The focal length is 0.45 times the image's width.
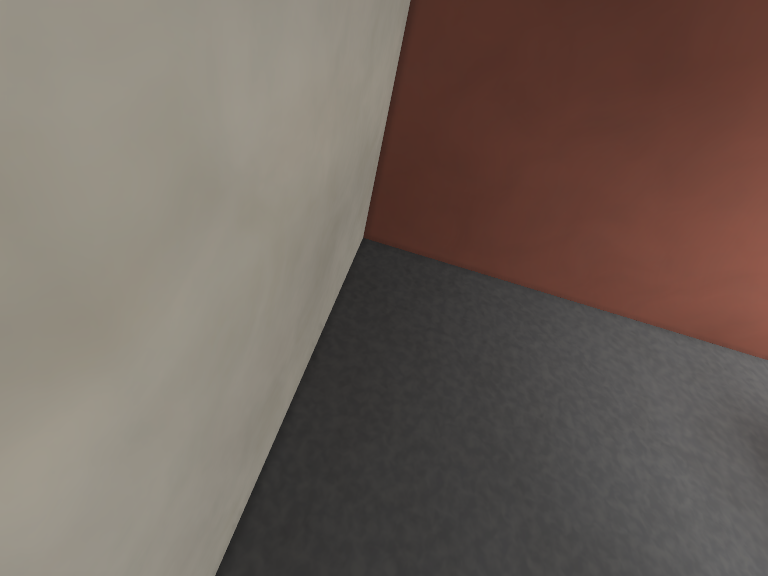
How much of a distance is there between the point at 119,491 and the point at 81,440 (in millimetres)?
148

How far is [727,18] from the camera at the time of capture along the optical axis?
1.33 m

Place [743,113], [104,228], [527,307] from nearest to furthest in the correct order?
1. [104,228]
2. [743,113]
3. [527,307]

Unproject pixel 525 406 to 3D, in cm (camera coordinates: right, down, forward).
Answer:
(69.8, 58.5, 177.5)

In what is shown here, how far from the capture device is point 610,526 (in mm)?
1471

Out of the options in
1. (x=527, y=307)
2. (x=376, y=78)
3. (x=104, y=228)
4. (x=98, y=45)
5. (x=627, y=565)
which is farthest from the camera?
(x=527, y=307)

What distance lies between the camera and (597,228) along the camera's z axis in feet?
6.57

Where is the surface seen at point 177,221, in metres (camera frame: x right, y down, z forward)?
(-0.241, -0.078, 0.420)

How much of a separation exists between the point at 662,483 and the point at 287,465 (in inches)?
66.06

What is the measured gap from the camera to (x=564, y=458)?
5.352 ft

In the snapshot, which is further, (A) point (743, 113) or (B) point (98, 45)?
(A) point (743, 113)

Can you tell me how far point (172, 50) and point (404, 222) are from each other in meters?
1.95

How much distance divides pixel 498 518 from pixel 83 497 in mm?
1441

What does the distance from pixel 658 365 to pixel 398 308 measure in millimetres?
1598

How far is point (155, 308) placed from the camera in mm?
428

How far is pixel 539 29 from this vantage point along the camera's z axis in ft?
4.81

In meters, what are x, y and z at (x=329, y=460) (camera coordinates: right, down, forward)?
(-0.217, 0.686, 1.430)

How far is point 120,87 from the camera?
0.29 meters

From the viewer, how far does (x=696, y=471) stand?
1.72 metres

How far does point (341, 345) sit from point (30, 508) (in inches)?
58.13

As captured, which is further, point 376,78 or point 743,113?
point 743,113

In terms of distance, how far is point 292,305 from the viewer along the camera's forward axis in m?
1.07
